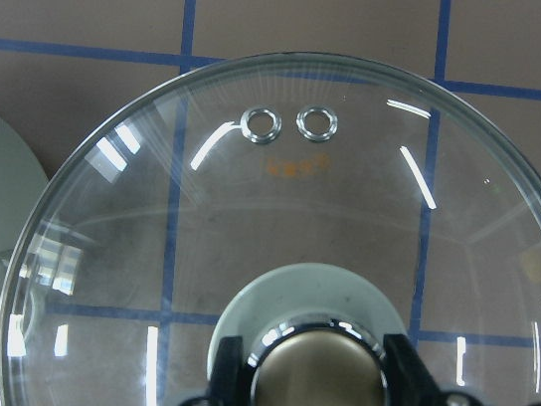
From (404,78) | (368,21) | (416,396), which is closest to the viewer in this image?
(416,396)

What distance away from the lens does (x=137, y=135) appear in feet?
0.65

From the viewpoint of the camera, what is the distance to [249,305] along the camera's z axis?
0.16 meters

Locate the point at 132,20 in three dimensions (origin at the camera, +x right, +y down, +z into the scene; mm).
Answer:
(-125, -166, 415)

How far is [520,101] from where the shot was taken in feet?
1.40

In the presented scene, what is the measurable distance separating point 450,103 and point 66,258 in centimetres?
17.8

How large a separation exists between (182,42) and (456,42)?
255 mm

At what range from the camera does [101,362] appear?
21.6 cm

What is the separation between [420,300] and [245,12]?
1.040 feet

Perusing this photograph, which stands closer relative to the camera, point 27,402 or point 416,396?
point 416,396

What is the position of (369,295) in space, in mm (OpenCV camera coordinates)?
(34, 31, 157)

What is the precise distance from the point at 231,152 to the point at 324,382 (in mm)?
119

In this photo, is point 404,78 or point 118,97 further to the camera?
point 118,97

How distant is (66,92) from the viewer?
0.42 metres

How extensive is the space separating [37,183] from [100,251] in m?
0.20

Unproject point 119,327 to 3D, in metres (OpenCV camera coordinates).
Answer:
(-0.073, 0.060, 0.226)

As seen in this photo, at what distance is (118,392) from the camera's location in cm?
22.0

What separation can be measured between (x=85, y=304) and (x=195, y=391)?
85mm

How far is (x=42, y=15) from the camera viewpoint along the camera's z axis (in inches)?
16.30

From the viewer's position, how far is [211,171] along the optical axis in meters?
0.22

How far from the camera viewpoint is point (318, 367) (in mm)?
131

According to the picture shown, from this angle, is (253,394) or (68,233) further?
(68,233)

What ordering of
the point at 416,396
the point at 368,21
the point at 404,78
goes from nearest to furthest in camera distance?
the point at 416,396 < the point at 404,78 < the point at 368,21
